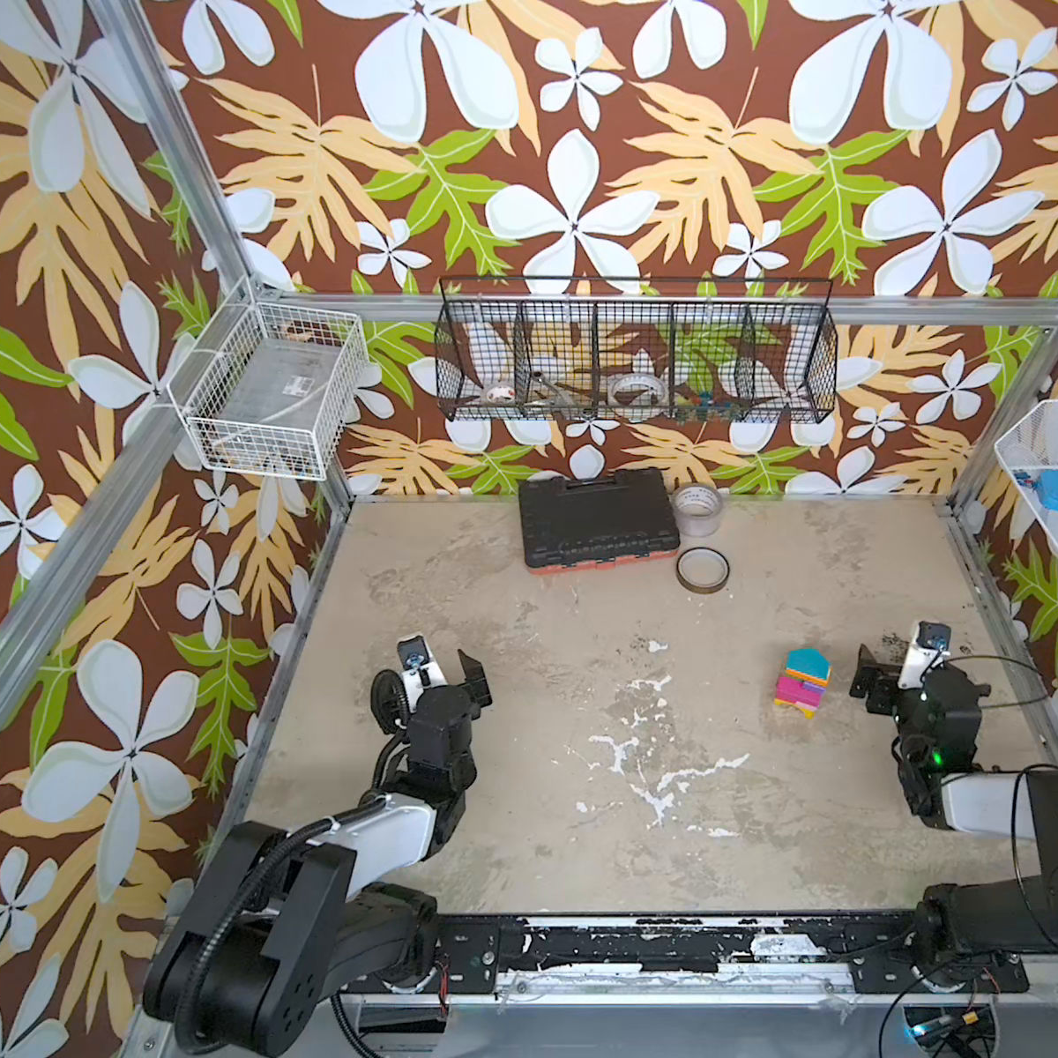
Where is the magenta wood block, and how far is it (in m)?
(786, 689), 0.917 m
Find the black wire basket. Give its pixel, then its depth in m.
(553, 348), 1.007 m
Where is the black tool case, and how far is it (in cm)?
(569, 525), 113.4 cm
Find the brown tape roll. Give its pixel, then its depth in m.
(697, 570), 1.117 m
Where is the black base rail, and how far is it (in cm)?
(883, 956), 75.5 cm
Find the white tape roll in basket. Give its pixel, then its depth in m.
(632, 387), 1.007 m
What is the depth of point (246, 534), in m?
0.960
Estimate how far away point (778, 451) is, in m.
1.187
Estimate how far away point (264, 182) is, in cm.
83.0
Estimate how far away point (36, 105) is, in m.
0.607
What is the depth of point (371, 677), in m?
0.991
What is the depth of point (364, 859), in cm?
52.7
